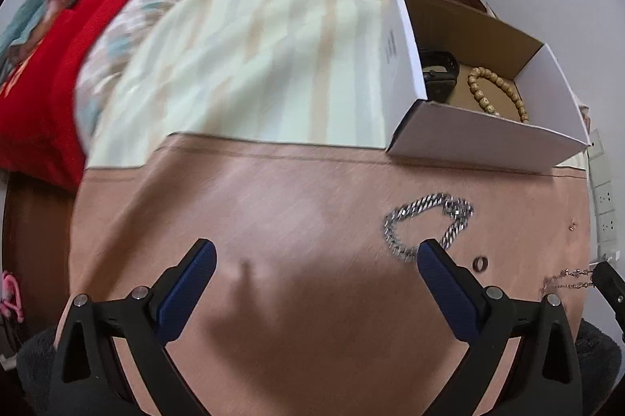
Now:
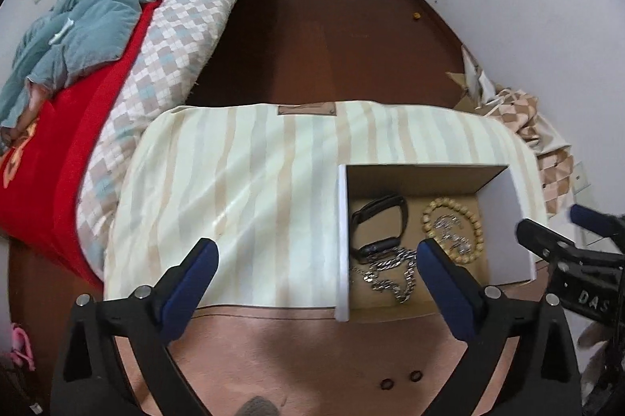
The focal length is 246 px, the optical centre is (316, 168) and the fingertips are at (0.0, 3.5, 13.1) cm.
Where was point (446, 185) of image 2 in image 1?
[487, 59]
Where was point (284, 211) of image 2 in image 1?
[326, 44]
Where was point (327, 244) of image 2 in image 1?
[373, 80]
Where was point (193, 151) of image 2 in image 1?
[226, 9]
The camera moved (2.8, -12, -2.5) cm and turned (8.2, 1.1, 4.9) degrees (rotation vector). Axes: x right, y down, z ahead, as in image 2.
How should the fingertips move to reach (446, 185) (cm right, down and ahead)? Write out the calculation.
Match in image 1: (487, 59)
Lens distortion: too large to triangulate
Depth by eye ≈ 22.2 cm
Right of the camera ≈ 13.1 cm
Down from the camera ≈ 1.7 cm
From the fingertips = (right, down, depth) - fingertips = (13.1, 1.7, 22.2) - (0.0, 3.5, 13.1) = (13.1, -1.8, 9.1) cm
Between the fingers? no
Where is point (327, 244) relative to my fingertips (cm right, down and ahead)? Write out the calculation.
Match in image 1: (373, 80)
Lens distortion: small
Without the rotation = (373, 80) rotated by (-8.2, -1.1, -4.9) degrees = (360, 114)
Parallax in y = 114 - 244 = -130 px
Pixels from centre = 114 - 168 = -54 px
Depth = (focal length * move down - pixels from centre * move ahead) / parallax = (246 * (-12) - (-54) * (-2.5)) / (-130) = (-2952 - 135) / (-130) = -3087 / (-130) = 23.7 cm
Right of the camera ≈ 1.1 cm
Down from the camera ≈ 7.5 cm
From the fingertips = (right, down, depth) - fingertips = (1.1, 7.5, 23.7) - (0.0, 3.5, 13.1) = (1.1, 4.0, 10.6) cm
Between the fingers? no
